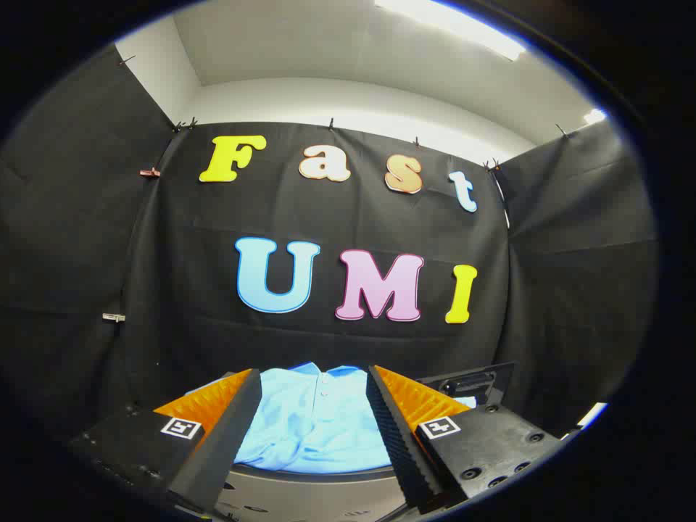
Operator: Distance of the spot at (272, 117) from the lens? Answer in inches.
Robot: 40.9 inches
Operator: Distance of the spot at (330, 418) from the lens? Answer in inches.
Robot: 9.2 inches
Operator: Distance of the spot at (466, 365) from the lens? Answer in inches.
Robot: 37.3 inches
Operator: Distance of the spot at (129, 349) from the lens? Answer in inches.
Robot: 23.1 inches
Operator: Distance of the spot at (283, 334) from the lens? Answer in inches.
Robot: 32.9 inches
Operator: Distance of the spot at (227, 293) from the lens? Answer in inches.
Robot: 32.3 inches
